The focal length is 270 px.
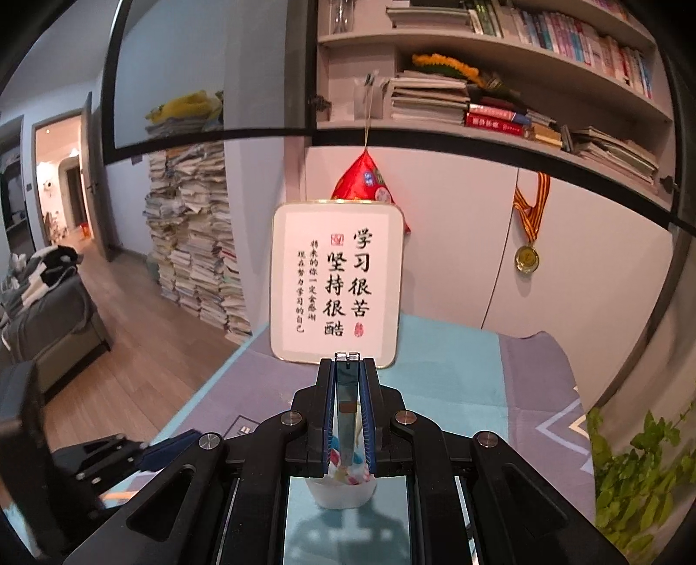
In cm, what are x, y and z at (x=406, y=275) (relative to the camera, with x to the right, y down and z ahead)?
(15.7, -5.4, 67.7)

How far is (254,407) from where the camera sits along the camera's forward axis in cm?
32.5

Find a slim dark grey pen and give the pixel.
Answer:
(346, 417)

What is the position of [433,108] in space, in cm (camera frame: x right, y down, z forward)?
(20.9, -45.0, 49.8)

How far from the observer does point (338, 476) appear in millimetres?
166

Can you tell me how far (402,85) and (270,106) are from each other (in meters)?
0.330

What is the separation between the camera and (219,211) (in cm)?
88.3

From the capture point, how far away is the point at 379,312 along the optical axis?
15.05 inches

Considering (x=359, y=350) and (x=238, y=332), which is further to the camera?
(x=238, y=332)

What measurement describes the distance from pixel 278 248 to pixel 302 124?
0.420 metres

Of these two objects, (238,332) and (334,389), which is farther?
(238,332)

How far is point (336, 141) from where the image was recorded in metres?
0.600

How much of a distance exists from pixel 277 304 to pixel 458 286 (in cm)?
45.3

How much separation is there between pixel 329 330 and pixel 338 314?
0.028 metres

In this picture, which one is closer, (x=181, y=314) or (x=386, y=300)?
(x=386, y=300)

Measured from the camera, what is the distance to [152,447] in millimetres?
129

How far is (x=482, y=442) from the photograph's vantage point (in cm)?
6.3

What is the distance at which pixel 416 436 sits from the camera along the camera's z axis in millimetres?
69
